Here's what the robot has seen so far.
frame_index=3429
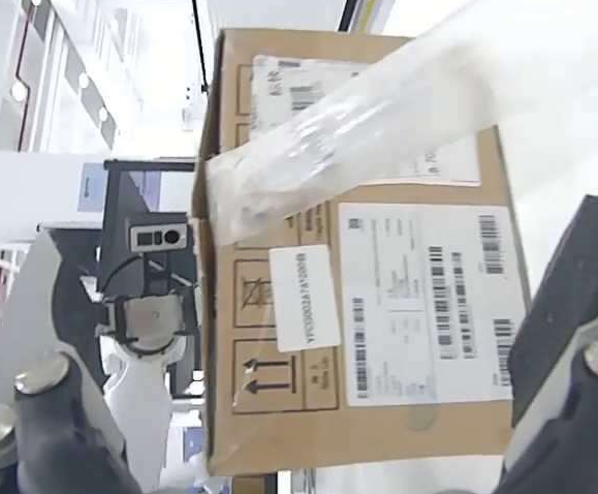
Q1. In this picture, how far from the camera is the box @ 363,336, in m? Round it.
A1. 0.25

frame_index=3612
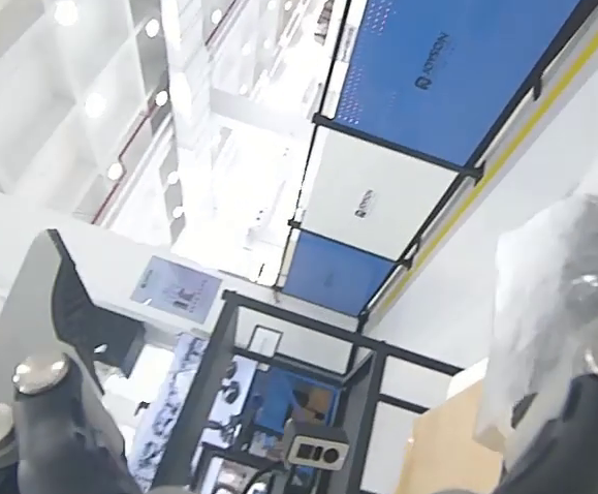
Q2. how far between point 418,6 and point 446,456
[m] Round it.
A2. 2.04

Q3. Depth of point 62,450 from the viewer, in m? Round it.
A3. 0.07

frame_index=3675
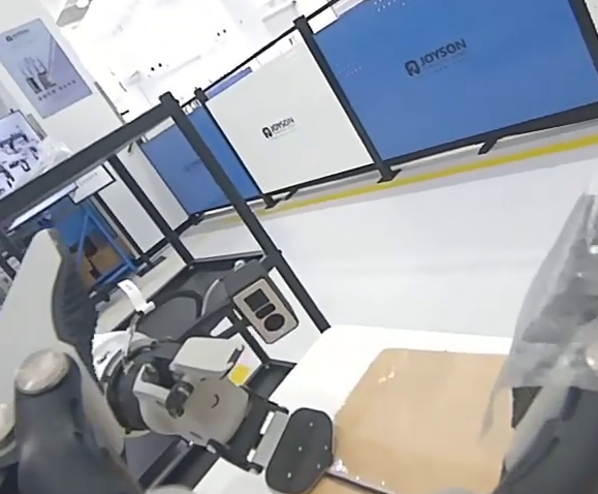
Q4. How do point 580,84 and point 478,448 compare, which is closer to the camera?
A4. point 478,448

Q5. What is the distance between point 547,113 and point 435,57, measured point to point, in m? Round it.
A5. 0.56

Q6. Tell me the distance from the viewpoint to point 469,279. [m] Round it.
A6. 1.72

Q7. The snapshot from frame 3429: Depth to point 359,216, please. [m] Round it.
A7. 0.26

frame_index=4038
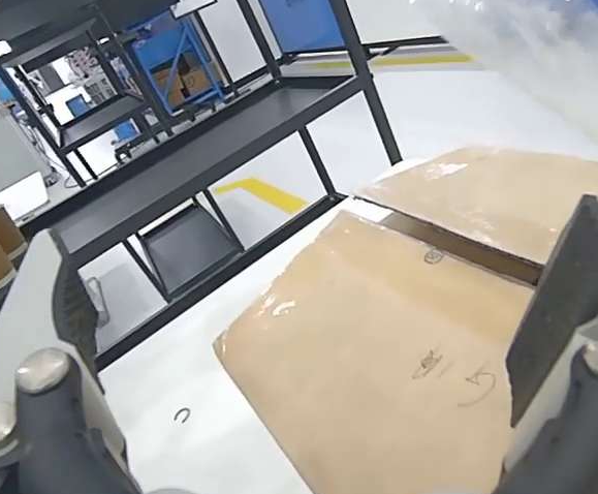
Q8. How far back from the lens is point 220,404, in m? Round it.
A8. 0.51

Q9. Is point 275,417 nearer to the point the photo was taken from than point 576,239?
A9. nope

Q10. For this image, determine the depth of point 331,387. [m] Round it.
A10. 0.23

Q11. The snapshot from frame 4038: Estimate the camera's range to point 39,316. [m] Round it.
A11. 0.09

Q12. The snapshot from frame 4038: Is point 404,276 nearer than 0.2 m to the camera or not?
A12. nope

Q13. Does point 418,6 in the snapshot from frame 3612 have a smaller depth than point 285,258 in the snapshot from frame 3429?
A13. nope

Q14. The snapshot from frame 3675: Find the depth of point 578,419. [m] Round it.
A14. 0.07

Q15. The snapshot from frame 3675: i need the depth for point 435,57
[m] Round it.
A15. 2.19

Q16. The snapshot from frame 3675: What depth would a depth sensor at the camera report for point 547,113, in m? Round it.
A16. 2.07

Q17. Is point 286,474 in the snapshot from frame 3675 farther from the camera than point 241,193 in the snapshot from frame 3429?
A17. yep

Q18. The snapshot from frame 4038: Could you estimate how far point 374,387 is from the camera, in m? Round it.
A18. 0.22

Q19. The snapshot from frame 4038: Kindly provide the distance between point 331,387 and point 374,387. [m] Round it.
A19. 0.02

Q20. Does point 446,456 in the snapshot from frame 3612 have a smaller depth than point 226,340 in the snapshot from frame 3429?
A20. nope

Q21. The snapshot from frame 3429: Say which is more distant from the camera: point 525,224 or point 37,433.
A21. point 525,224

